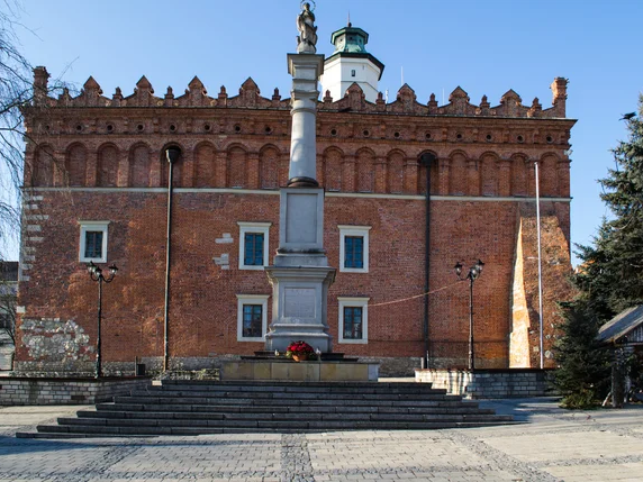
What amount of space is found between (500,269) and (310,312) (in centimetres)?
1471

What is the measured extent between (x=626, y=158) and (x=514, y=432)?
1282 cm

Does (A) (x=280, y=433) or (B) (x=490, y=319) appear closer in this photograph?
(A) (x=280, y=433)

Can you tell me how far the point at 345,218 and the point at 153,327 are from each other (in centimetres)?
842

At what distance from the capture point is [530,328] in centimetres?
2755

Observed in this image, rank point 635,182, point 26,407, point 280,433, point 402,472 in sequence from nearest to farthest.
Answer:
point 402,472 → point 280,433 → point 26,407 → point 635,182

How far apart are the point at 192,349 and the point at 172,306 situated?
1834 millimetres

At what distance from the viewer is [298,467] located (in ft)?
31.1

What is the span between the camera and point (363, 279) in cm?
2952

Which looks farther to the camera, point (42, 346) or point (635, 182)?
point (42, 346)

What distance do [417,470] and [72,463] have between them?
14.6 feet

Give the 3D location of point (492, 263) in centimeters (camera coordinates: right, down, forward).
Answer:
(669, 88, 2983)

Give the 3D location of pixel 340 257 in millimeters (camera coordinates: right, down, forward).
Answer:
(721, 654, 29714)

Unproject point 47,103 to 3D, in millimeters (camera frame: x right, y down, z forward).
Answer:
(-5016, -2513, 14061)

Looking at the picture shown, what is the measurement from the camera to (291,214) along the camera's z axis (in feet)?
58.0

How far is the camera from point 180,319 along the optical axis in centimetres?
2887

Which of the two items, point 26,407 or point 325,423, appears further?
point 26,407

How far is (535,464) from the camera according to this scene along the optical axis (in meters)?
9.57

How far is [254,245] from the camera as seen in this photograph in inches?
1165

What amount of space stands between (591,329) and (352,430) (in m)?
6.80

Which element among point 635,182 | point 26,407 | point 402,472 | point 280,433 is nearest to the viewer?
point 402,472

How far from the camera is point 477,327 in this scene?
29269 millimetres

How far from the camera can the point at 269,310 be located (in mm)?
29000
